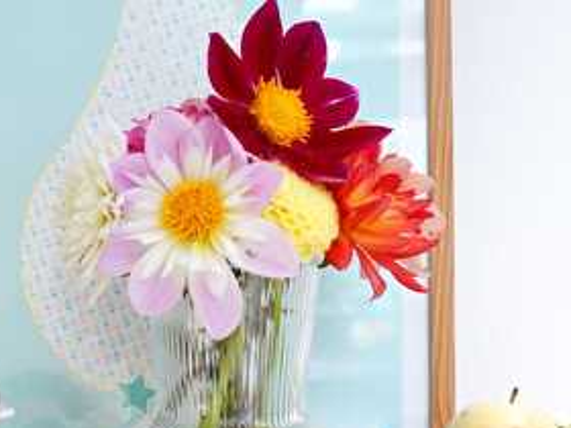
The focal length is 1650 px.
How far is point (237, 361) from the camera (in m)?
0.82
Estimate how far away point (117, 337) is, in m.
0.94
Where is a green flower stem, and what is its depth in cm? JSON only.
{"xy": [217, 402], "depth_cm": 82.0}
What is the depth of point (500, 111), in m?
0.95
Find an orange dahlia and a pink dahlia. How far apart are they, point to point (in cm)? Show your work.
Orange dahlia: pixel (386, 221), depth ≈ 82.5 cm
Pink dahlia: pixel (194, 221), depth ≈ 79.9 cm
Offset across the image ≈ 9.7 cm
Depth offset = 82.5 - 79.9 = 2.6 cm
Total distance = √(offset across the image² + depth offset²) = √(9.7² + 2.6²) = 10.0 cm
